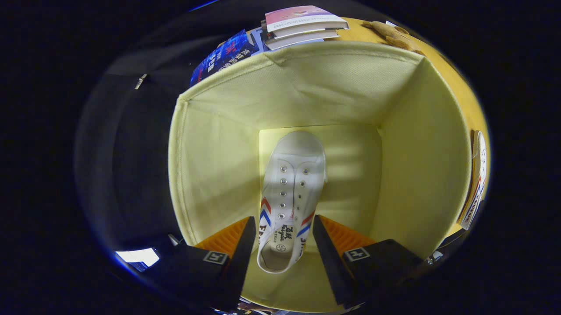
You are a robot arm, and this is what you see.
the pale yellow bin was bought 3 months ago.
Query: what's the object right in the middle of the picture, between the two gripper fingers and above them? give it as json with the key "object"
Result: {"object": "white shoe"}
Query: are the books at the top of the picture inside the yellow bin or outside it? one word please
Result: outside
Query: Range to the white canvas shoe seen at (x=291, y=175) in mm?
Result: 189 millimeters
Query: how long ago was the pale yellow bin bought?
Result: 3 months ago
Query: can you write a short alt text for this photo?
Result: a robot gripper reaches down toward a lone white sneaker in a pale yellow bin.
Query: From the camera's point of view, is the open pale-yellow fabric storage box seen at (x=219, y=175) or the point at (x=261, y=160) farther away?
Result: The point at (x=261, y=160)
